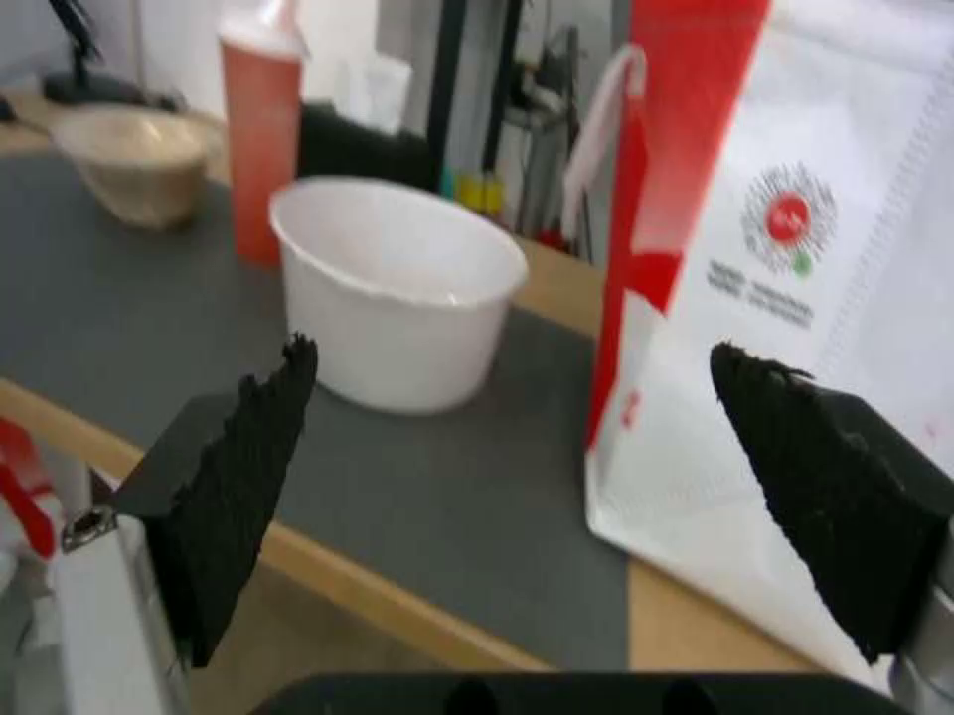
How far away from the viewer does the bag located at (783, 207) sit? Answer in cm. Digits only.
26.9
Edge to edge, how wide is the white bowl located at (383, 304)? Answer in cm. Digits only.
18.1
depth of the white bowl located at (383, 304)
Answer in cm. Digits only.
34.8
